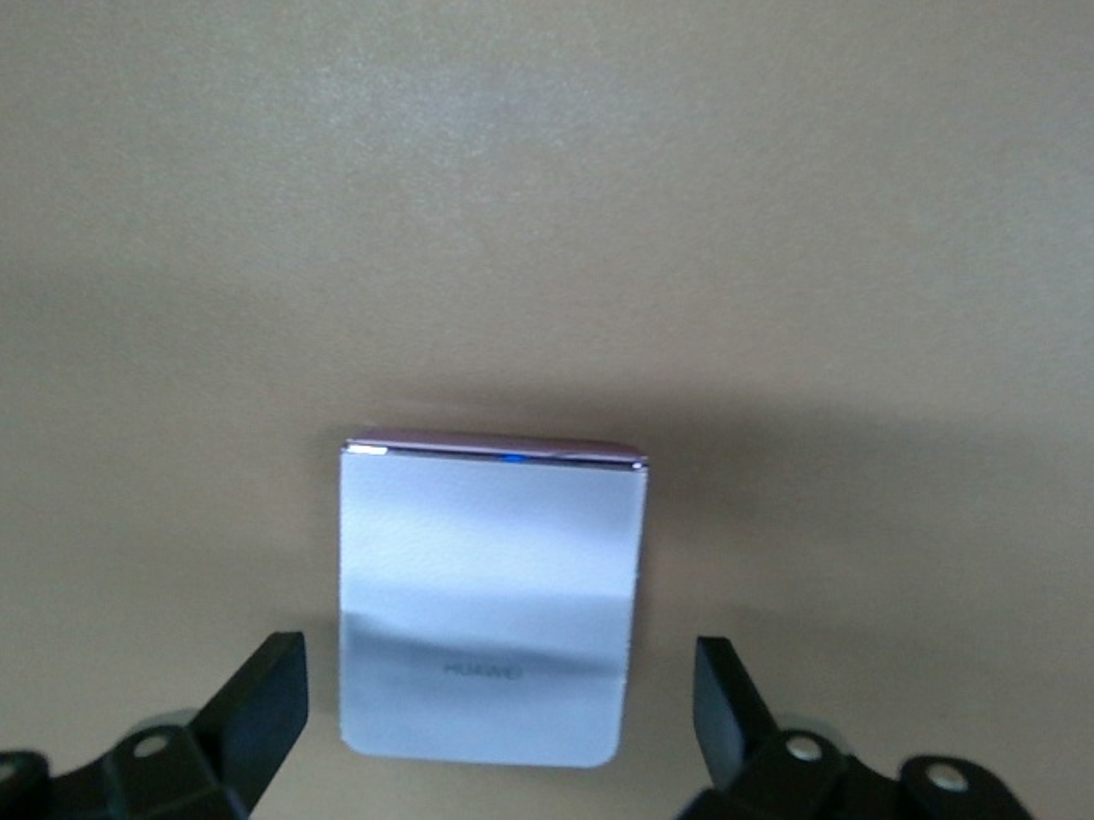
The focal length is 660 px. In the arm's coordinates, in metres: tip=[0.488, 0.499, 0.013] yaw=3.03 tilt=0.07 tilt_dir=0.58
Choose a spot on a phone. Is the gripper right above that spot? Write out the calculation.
Phone: pixel (491, 598)
Where the gripper would land: (507, 653)
Offset right in the picture ~ -0.004 m
Offset up in the picture ~ 0.015 m
Picture right, in the arm's axes = (cos(yaw), sin(yaw)) = (cos(3.03), sin(3.03)) = (-0.994, 0.111)
Picture up, in the arm's axes = (-sin(yaw), cos(yaw)) = (-0.111, -0.994)
Move = offset right * picture right + offset up * picture up = -0.004 * (-0.994, 0.111) + 0.015 * (-0.111, -0.994) = (0.002, -0.015) m
New position = tip + move = (0.488, 0.499) + (0.002, -0.015) = (0.490, 0.484) m
Distance to move = sqrt(0.002**2 + (-0.015)**2) = 0.015 m
Lined up (within 0.02 m)? 0.015 < 0.02, so yes
